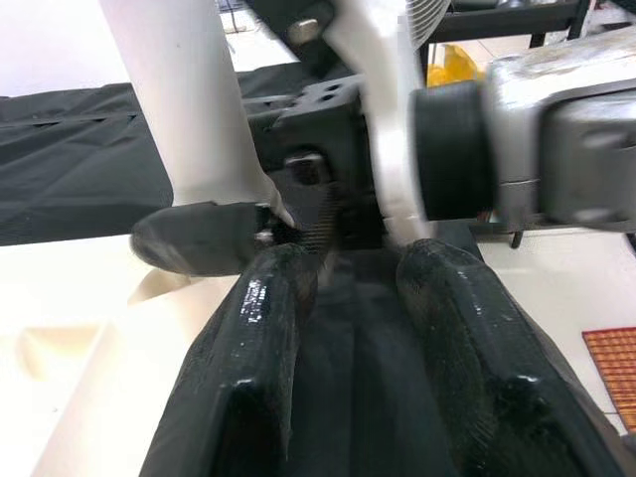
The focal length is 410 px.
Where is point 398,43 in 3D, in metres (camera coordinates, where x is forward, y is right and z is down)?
(0.093, 0.018, -0.046)

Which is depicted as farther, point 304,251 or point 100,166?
point 100,166

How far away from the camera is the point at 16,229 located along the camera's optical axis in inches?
11.59

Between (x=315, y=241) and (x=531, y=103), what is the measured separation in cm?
6.8

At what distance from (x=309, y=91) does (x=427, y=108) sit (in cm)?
4.2

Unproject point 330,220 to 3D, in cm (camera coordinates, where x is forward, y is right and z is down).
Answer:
(12.7, 0.3, -0.7)

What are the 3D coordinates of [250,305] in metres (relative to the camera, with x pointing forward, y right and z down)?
(0.067, -0.012, 0.011)

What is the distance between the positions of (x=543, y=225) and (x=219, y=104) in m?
0.11

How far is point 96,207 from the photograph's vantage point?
299 mm

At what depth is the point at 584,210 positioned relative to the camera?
10.6cm

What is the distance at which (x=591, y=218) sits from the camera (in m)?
0.10

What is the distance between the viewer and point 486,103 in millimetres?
112

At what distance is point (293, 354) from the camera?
70mm

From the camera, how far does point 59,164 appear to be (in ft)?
1.24

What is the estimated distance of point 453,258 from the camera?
80 mm

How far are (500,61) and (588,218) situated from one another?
5.2 cm

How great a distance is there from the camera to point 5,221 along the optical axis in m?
0.31

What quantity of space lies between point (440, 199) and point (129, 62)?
0.11m

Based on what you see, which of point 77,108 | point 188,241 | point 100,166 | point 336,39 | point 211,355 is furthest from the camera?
point 77,108

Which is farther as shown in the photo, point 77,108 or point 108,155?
point 77,108

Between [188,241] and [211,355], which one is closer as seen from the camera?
[211,355]

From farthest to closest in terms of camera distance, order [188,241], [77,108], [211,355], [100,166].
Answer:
[77,108]
[100,166]
[188,241]
[211,355]

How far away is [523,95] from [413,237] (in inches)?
1.82
